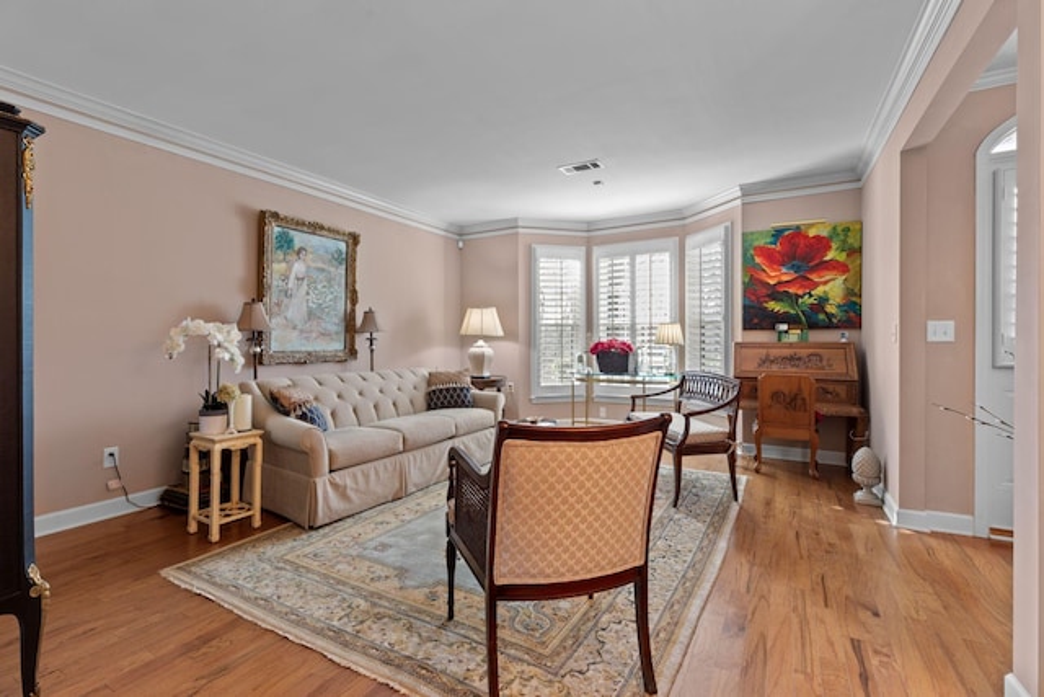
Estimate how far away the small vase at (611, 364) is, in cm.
532.8
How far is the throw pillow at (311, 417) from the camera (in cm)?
358.1
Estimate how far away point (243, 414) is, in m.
3.186
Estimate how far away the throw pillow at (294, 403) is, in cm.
355.5
